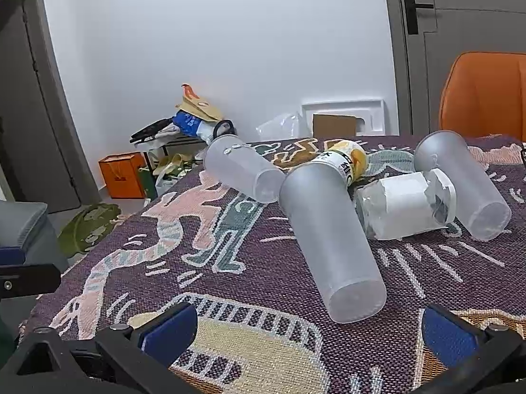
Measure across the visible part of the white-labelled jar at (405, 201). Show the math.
True size: about 6.7 cm
Edge pixels: (399, 175), (414, 234)
Size in the image = sqrt((414 - 399)^2 + (234 - 175)^2) = 61 px
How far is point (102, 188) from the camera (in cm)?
257.4
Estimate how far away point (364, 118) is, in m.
1.804
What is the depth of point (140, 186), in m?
2.354
